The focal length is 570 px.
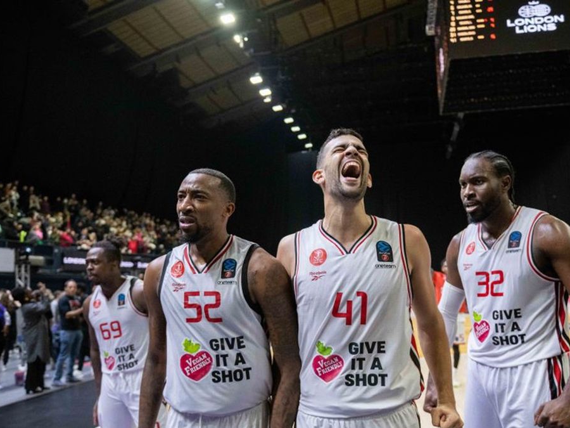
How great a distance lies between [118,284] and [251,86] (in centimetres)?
1765

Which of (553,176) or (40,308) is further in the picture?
(553,176)

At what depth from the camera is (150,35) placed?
15824mm

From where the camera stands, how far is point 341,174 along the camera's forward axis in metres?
2.40

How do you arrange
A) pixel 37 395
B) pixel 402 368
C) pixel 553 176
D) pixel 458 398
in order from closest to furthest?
pixel 402 368 → pixel 458 398 → pixel 37 395 → pixel 553 176

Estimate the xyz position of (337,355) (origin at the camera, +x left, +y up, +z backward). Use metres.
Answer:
(-0.20, -0.54, -2.18)

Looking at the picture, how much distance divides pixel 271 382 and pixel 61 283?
1213 centimetres

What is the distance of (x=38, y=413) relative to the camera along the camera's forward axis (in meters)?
6.81

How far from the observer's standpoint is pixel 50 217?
556 inches

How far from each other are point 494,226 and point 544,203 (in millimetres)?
21639

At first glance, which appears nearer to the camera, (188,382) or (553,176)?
(188,382)

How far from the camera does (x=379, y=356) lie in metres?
2.17

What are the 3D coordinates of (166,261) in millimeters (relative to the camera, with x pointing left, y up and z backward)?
(523, -210, -2556)

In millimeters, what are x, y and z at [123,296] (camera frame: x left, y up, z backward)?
(1174, -599, -4222)

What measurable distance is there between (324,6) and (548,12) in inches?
369

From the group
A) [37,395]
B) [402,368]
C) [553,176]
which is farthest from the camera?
[553,176]

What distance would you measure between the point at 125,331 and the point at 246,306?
2.13m

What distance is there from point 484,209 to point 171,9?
13.3 metres

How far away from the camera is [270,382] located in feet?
7.62

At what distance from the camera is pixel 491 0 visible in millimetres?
8130

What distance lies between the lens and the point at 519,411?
8.45 feet

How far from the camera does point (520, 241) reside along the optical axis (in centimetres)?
274

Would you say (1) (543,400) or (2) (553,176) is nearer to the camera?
(1) (543,400)
